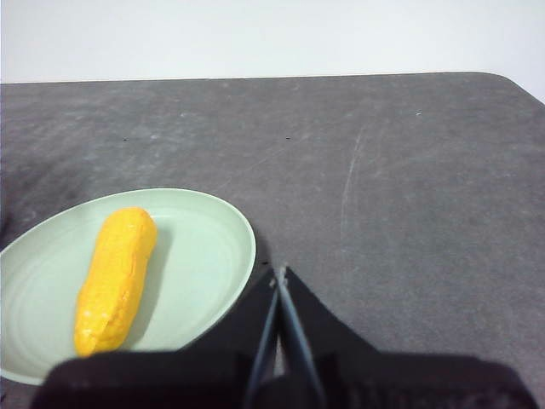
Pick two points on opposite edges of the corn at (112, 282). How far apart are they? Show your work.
True size ~ 3.6 cm
Opposite edges: (88, 276), (141, 290)
Size in pixels = sqrt((141 - 88)**2 + (290 - 276)**2) = 55 px
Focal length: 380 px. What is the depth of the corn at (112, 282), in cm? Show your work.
Depth = focal length * true size / size in pixels = 380 * 3.6 / 55 = 24.9 cm
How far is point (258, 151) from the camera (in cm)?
48.8
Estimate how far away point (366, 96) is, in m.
0.640
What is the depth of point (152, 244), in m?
0.312
